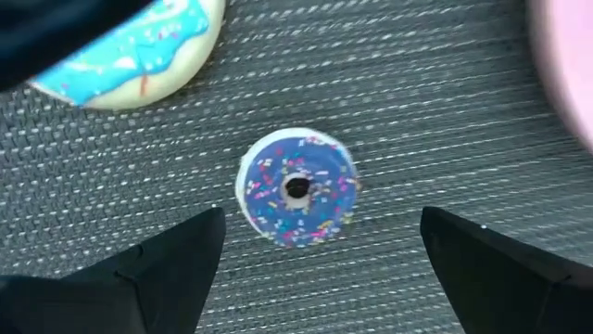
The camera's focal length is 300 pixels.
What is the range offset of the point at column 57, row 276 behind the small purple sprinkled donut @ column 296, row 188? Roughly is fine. 2 centimetres
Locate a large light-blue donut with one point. column 131, row 46
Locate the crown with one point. can't see any crown
